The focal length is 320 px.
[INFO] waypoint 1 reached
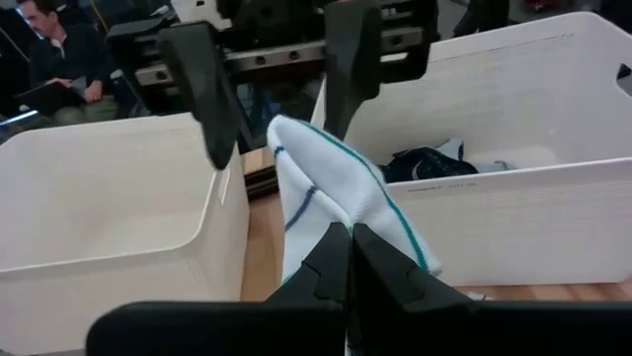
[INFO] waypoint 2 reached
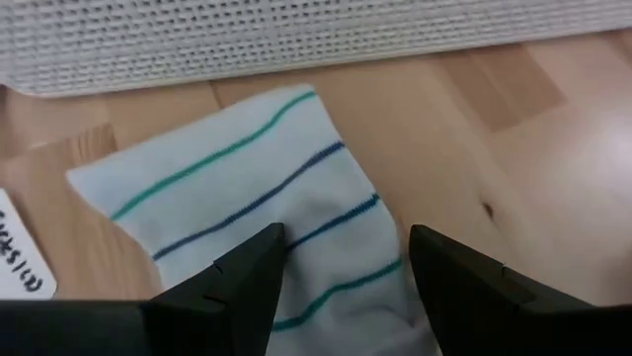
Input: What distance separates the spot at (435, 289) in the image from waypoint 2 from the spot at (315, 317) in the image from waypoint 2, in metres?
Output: 0.042 metres
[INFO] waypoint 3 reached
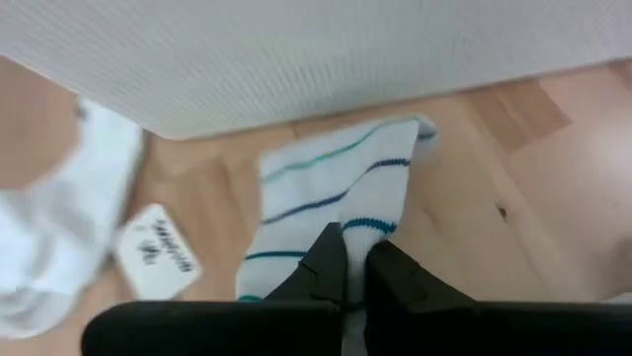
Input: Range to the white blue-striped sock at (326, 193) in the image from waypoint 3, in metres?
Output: 0.151 metres
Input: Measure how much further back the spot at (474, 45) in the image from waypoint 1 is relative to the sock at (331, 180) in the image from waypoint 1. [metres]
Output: 0.344 metres
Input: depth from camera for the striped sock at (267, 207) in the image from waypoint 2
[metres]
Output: 0.119 metres
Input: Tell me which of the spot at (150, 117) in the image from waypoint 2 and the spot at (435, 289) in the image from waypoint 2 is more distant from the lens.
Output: the spot at (150, 117) in the image from waypoint 2
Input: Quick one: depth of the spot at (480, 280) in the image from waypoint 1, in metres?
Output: 0.405 metres
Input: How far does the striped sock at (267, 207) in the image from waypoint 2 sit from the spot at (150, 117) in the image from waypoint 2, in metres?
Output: 0.065 metres
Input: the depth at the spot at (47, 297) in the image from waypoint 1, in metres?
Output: 0.355 metres
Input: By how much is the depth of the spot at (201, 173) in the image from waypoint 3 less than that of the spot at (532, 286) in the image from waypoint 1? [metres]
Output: 0.208 metres
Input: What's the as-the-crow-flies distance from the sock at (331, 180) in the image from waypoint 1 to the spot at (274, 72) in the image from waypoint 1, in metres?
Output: 0.111 metres
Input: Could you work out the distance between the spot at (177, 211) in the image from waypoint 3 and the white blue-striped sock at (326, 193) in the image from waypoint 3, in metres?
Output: 0.092 metres
